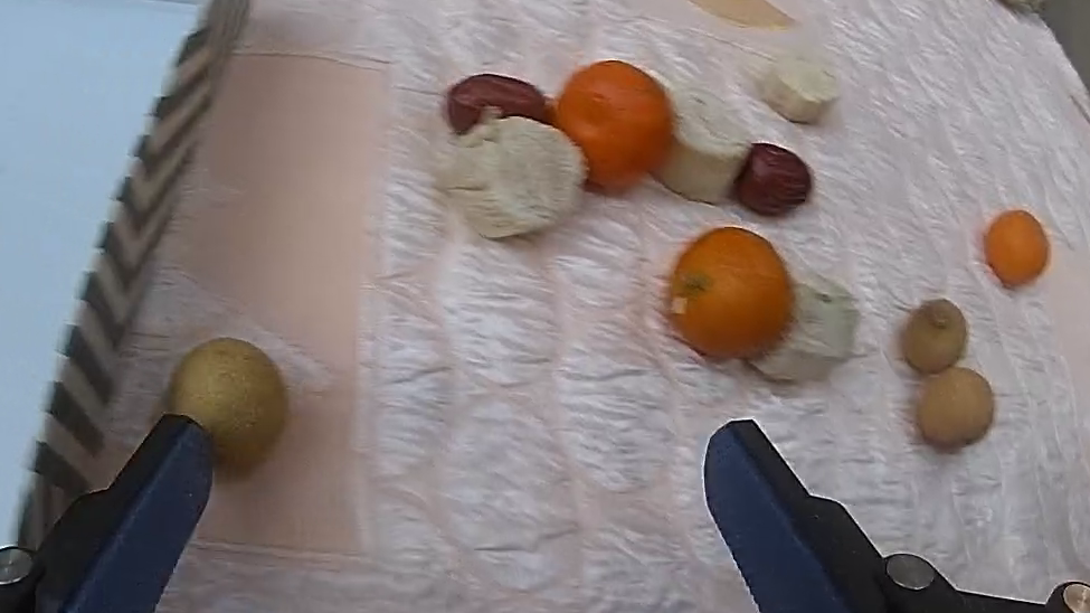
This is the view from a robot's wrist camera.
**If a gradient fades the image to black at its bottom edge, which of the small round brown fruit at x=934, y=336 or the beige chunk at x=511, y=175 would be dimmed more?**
The small round brown fruit

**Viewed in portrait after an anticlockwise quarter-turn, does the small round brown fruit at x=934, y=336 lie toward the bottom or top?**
Top

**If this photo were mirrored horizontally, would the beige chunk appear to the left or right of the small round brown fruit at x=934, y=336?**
Right

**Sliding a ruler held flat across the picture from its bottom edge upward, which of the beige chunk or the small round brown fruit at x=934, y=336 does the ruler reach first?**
The small round brown fruit

